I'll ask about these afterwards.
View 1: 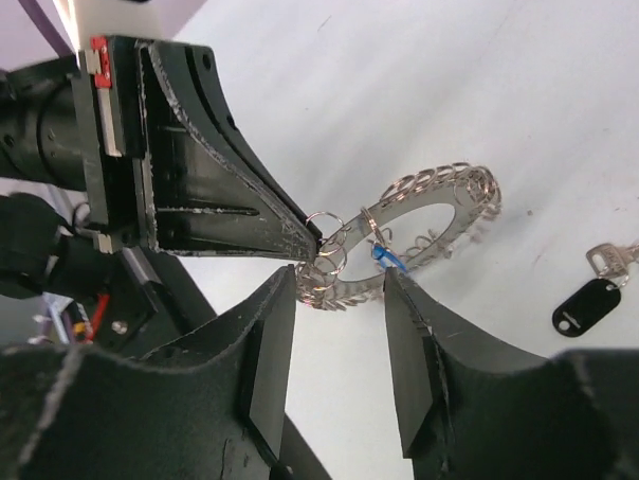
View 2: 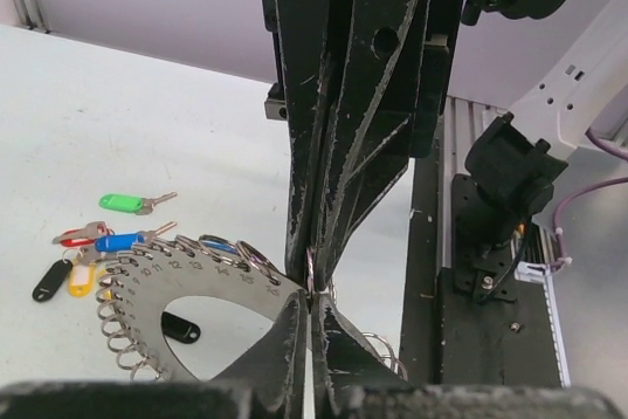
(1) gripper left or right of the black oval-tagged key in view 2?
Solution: right
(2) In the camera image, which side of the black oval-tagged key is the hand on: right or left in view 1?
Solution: left
